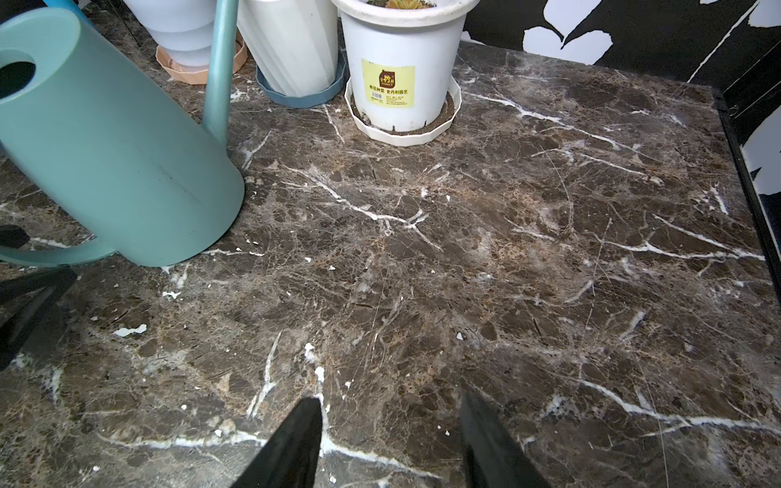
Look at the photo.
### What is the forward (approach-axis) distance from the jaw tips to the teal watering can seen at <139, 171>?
about 0.165 meters

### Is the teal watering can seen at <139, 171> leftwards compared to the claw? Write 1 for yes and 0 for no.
1

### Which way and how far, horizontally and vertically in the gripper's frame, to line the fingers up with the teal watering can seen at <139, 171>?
left by 0.206 meters / up by 0.042 meters

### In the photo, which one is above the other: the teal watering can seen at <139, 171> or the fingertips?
the teal watering can seen at <139, 171>

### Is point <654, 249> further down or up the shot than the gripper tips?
up

